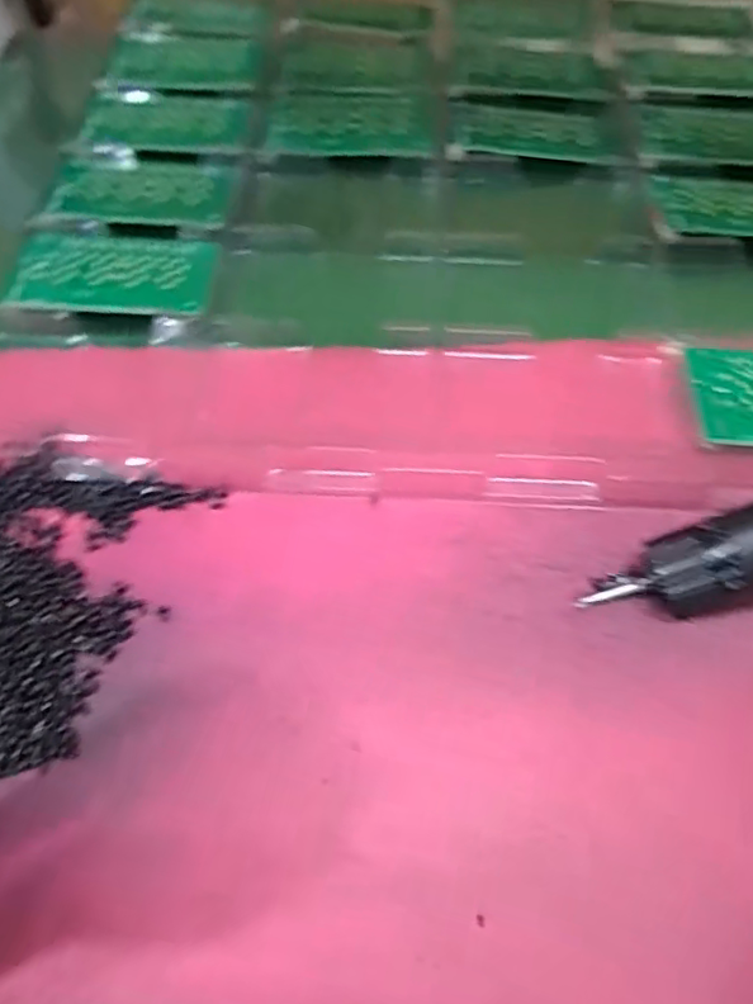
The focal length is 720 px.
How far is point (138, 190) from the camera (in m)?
0.42
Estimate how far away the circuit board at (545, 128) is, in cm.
44.9
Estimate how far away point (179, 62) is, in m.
0.48
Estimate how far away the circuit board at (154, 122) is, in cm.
45.4
